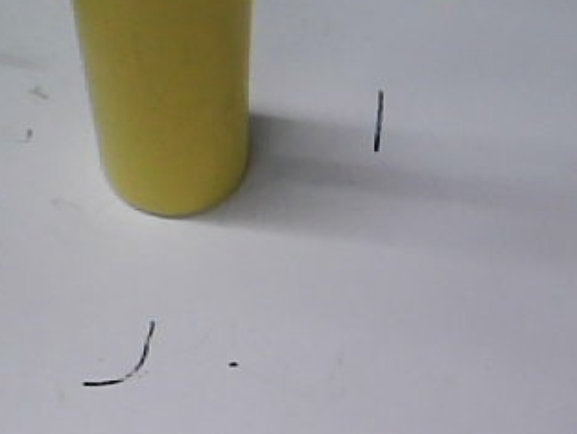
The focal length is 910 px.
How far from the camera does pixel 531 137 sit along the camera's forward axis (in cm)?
43.6

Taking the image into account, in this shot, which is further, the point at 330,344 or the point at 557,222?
the point at 557,222

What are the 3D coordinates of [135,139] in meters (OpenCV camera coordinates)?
(-0.058, -0.029, 0.354)

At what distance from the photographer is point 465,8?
0.484 meters

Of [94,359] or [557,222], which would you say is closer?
[94,359]

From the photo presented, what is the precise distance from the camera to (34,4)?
460 millimetres

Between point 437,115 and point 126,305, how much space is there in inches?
6.96

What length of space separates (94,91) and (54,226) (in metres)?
0.070

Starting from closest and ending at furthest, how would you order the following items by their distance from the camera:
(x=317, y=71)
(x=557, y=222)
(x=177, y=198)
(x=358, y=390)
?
(x=358, y=390) < (x=177, y=198) < (x=557, y=222) < (x=317, y=71)

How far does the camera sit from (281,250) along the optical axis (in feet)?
1.272

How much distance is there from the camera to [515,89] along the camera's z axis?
453mm

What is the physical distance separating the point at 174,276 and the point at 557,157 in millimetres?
190

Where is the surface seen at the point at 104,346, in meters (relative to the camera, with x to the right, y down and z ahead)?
(-0.072, 0.050, 0.356)

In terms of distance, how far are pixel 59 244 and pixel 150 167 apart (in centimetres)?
5.2

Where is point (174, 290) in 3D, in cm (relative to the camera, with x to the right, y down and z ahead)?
(-4.7, 3.0, 37.2)

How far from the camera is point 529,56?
467mm

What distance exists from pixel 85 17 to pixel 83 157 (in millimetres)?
106

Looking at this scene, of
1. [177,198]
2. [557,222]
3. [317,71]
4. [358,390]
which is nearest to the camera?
[358,390]

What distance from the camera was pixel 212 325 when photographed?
36.4cm

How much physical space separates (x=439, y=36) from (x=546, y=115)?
7.0 centimetres

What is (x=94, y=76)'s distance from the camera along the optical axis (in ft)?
1.105

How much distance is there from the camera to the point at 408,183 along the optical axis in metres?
0.414

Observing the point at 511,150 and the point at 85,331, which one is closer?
the point at 85,331
